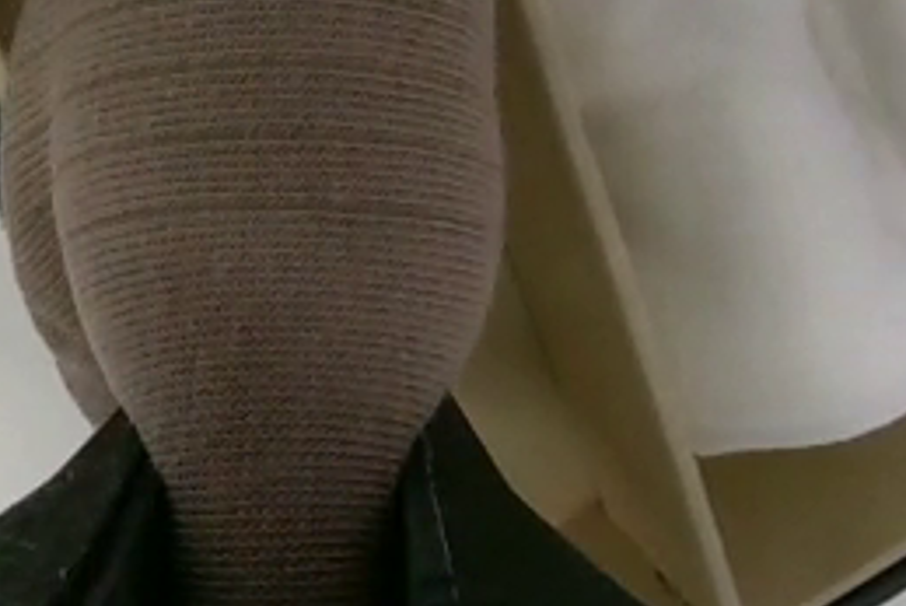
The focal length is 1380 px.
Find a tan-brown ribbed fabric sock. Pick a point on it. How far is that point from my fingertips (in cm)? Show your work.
Where the fingertips would meet: pixel (297, 399), depth ≈ 14.9 cm
Tan-brown ribbed fabric sock: pixel (253, 162), depth ≈ 11.2 cm
Forward = object depth − fingertip depth = 11.2 − 14.9 = -3.7 cm
Right of the fingertips ≈ -0.2 cm
Down from the fingertips ≈ -2.4 cm
Distance = √(forward² + right² + down²) = √((-3.7)² + (-0.2)² + (-2.4)²) = 4.4 cm
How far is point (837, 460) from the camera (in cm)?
23.3
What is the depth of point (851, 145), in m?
0.186
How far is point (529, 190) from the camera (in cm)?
19.2
